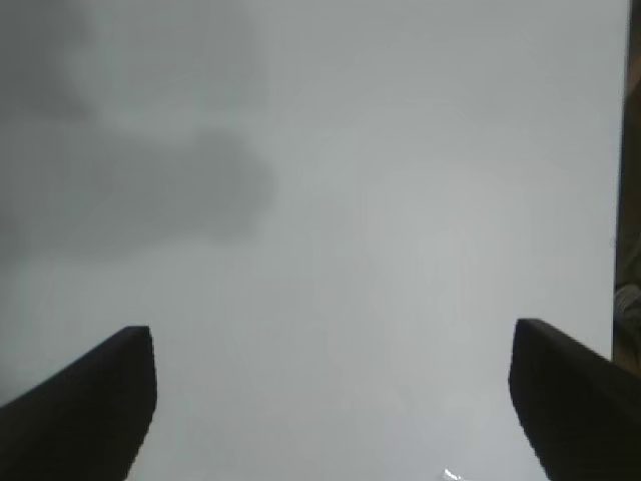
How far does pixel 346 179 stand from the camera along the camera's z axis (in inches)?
12.20

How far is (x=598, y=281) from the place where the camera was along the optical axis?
33.6 centimetres

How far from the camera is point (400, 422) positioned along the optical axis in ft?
1.115

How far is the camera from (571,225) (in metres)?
0.328

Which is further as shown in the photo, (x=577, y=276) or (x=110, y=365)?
(x=577, y=276)

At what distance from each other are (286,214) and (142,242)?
0.089 m

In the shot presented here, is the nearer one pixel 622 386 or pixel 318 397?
pixel 622 386

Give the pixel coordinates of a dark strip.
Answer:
(631,200)

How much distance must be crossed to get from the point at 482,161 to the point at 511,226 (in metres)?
0.047

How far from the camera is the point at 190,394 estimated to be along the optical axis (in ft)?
1.062

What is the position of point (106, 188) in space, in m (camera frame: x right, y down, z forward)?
(-0.126, -0.020, 0.298)

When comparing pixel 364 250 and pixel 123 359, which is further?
pixel 364 250

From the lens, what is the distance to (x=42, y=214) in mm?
297

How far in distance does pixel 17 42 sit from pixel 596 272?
37.9 cm

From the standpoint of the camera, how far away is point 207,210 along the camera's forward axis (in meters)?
0.306

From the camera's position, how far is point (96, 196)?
0.979 feet

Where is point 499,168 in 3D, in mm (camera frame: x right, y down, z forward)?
(113, -34, 318)

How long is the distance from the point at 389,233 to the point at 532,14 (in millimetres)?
157
